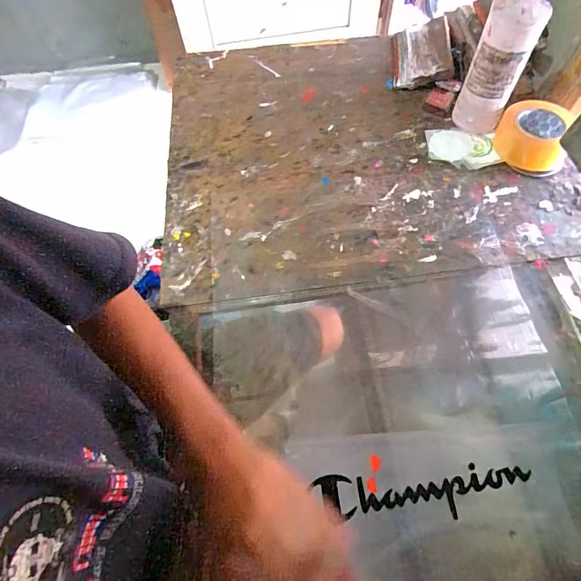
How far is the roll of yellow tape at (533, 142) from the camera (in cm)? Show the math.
Edge pixels: (493, 134), (564, 134)
Actual size ≈ 12.5 cm
Size in pixels = 564 − 493 = 71 px
Focal length ≈ 380 px
Distance = focal length × actual size ÷ size in pixels = 380 × 12.5 ÷ 71 = 66.9 cm
